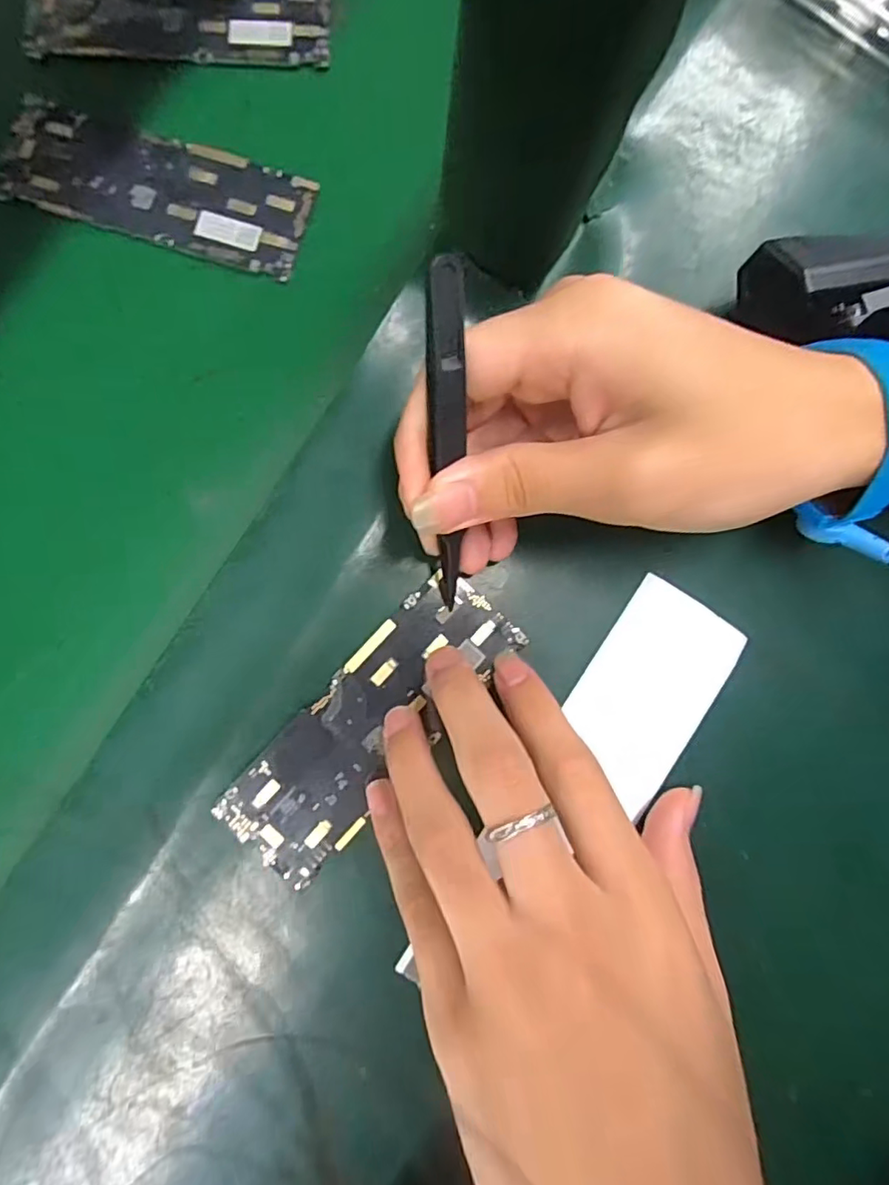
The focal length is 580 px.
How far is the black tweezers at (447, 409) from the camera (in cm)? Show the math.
Edge pixels: (445, 252), (445, 606)
Physical size parallel to the image plane: about 11.1 cm
Size in pixels = 606 - 252 = 354 px
Distance = focal length * physical size / size in pixels = 580 * 11.1 / 354 = 18.2 cm
